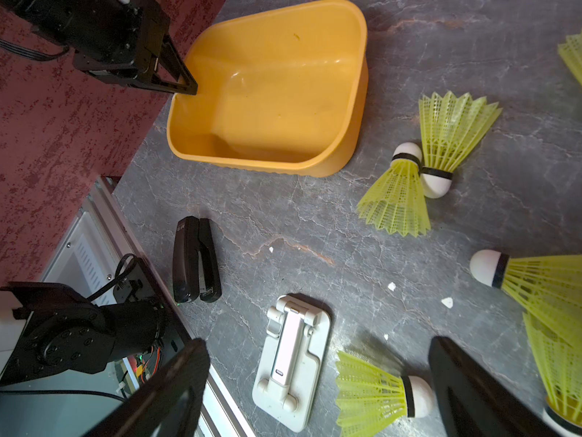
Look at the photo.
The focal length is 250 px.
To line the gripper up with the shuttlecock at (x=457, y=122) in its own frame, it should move 11.7 cm to the right and 6.0 cm up.
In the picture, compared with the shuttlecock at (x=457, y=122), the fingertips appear lower.
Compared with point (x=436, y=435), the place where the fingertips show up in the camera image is higher.
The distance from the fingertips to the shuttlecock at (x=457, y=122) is 20.6 cm.
